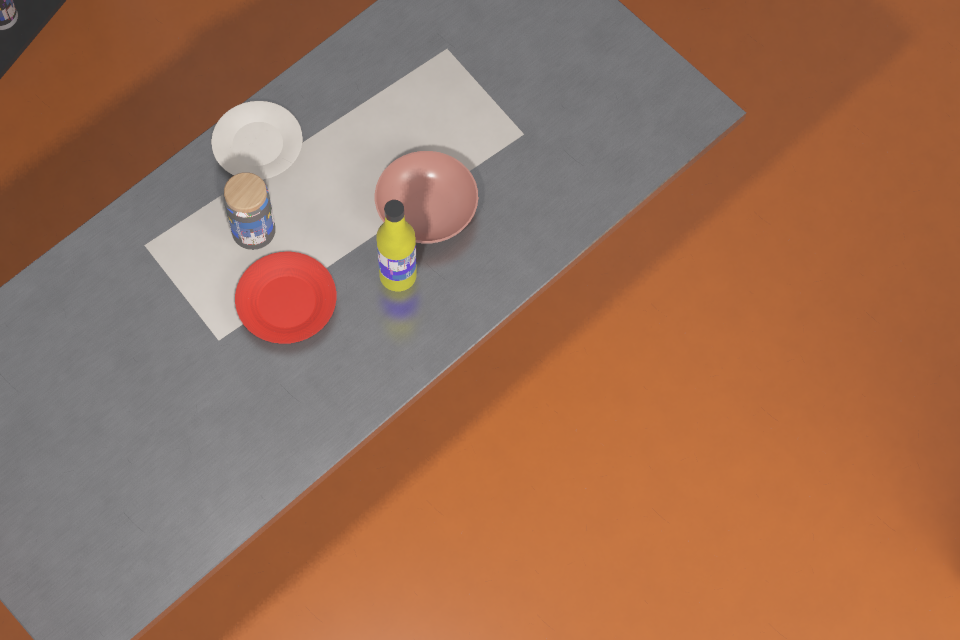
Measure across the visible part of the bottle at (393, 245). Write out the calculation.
Physical span ≈ 5.8 cm
Edges: (377, 247), (415, 244)
Apparent span = √((415 − 377)² + (247 − 244)²) = 38 px
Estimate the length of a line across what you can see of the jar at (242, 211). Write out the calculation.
Physical span ≈ 7.0 cm
Edges: (227, 215), (271, 206)
Apparent span = √((271 − 227)² + (215 − 206)²) = 45 px
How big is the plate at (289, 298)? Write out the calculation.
Physical span ≈ 15.9 cm
Edges: (235, 298), (335, 298)
Apparent span = 335 − 235 = 100 px
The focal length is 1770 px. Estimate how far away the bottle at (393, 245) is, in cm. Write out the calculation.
Distance from the camera = focal length × physical span / apparent span = 1770 × 5.8 / 38 = 270.2 cm
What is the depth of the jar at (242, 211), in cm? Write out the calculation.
Distance from the camera = focal length × physical span / apparent span = 1770 × 7.0 / 45 = 275.3 cm
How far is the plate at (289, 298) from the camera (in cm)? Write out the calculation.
Distance from the camera = focal length × physical span / apparent span = 1770 × 15.9 / 100 = 281.4 cm
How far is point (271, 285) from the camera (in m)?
2.844
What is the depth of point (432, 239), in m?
2.866
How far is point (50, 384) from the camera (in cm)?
277.3
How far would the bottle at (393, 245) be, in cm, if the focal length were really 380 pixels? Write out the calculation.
Distance from the camera = focal length × physical span / apparent span = 380 × 5.8 / 38 = 58.0 cm
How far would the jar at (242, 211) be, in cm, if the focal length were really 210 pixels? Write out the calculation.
Distance from the camera = focal length × physical span / apparent span = 210 × 7.0 / 45 = 32.7 cm
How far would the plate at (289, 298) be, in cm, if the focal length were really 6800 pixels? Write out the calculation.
Distance from the camera = focal length × physical span / apparent span = 6800 × 15.9 / 100 = 1081.2 cm
